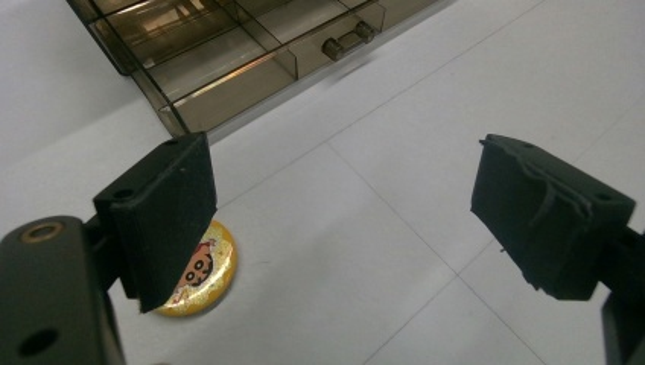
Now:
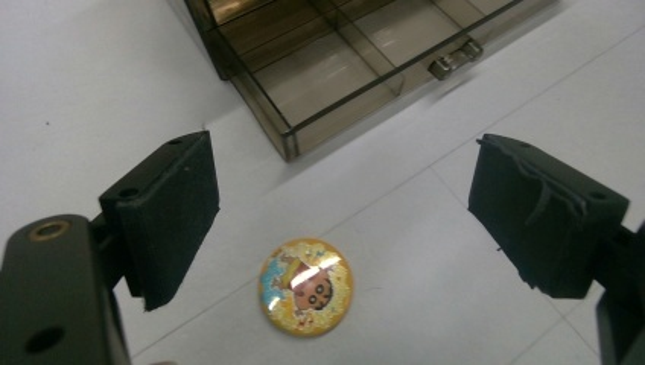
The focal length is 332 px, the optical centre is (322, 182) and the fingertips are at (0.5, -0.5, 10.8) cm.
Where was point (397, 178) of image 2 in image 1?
[293, 154]
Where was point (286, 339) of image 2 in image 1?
[161, 323]
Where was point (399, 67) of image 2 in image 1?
[285, 43]
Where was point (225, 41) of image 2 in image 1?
[114, 31]
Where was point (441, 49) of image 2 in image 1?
[330, 27]
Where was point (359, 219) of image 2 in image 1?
[251, 195]
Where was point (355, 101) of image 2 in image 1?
[244, 73]
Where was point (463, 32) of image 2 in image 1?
[350, 12]
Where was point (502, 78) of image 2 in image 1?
[400, 59]
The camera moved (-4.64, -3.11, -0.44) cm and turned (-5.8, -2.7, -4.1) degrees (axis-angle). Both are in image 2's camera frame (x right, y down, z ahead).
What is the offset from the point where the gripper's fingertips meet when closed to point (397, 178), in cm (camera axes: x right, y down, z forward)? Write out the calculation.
Match in image 1: (293, 154)
Lens distortion: small
Corrected for the turn = (293, 154) rotated by (5.8, 2.7, 4.1) degrees = (312, 118)
Parallax in x = 312 − 397 = -85 px
Pixels from centre = 312 − 322 = -10 px
Depth = (focal length × move right − pixels from centre × move ahead) ÷ parallax = (332 × (-4.64) − (-10) × (-0.44)) ÷ (-85) = (-1540.48 − 4.4) ÷ (-85) = -1544.88 ÷ (-85) = 18.2 cm
Right of the camera = (x − centre x) × depth ÷ focal length = (397 − 322) × 18.2 ÷ 332 = 4.1 cm
Down from the camera = (y − centre y) × depth ÷ focal length = (178 − 182) × 18.2 ÷ 332 = -0.2 cm
Offset = (right, down, depth) − fingertips = (4.1, -0.2, 18.2) − (0.5, -0.5, 10.8) = (3.6, 0.3, 7.4) cm
Between the fingers? no
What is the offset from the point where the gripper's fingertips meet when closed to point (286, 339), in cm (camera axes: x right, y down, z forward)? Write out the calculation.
Match in image 1: (161, 323)
Lens distortion: small
Corrected for the turn = (161, 323) rotated by (5.8, 2.7, 4.1) degrees = (177, 272)
Parallax in x = 177 − 286 = -109 px
Pixels from centre = 177 − 322 = -145 px
Depth = (focal length × move right − pixels from centre × move ahead) ÷ parallax = (332 × (-4.64) − (-145) × (-0.44)) ÷ (-109) = (-1540.48 − 63.8) ÷ (-109) = -1604.28 ÷ (-109) = 14.7 cm
Right of the camera = (x − centre x) × depth ÷ focal length = (286 − 322) × 14.7 ÷ 332 = -1.6 cm
Down from the camera = (y − centre y) × depth ÷ focal length = (339 − 182) × 14.7 ÷ 332 = 7.0 cm
Offset = (right, down, depth) − fingertips = (-1.6, 7.0, 14.7) − (0.5, -0.5, 10.8) = (-2.1, 7.5, 3.9) cm
Between the fingers? no
